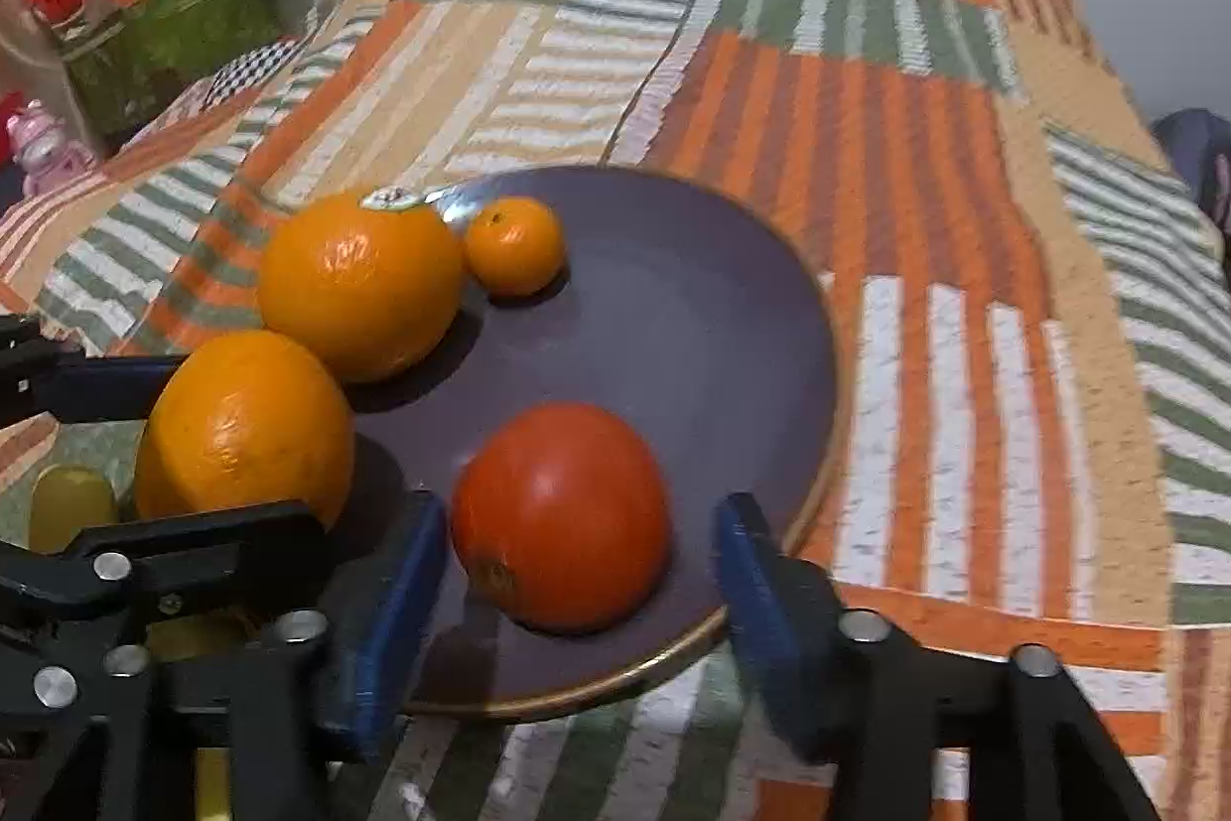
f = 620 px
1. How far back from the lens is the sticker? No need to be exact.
17 cm
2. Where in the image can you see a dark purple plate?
693,319
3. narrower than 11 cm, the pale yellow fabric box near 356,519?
The camera can't see the pale yellow fabric box from here.
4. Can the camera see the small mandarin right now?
yes
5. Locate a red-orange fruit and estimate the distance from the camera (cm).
561,515, 11 cm
